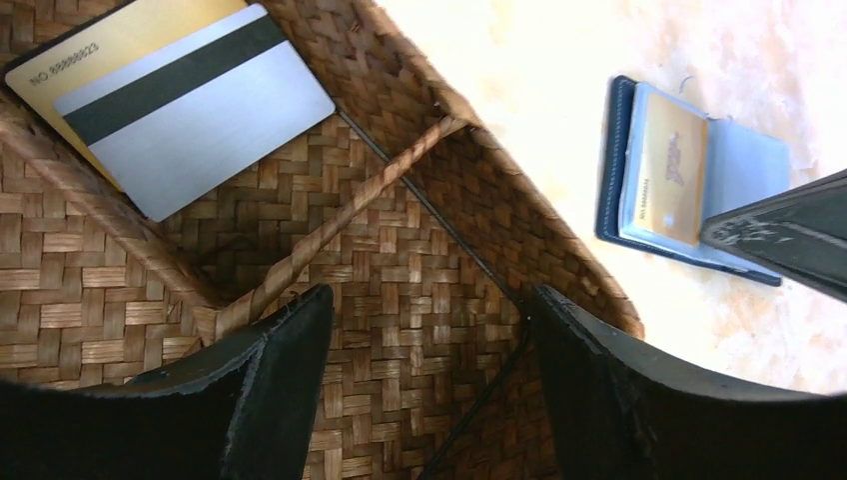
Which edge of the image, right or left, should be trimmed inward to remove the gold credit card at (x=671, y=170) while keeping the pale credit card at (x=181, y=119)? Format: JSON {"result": "right"}
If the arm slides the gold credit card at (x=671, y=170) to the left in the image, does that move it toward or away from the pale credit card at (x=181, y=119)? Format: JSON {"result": "toward"}
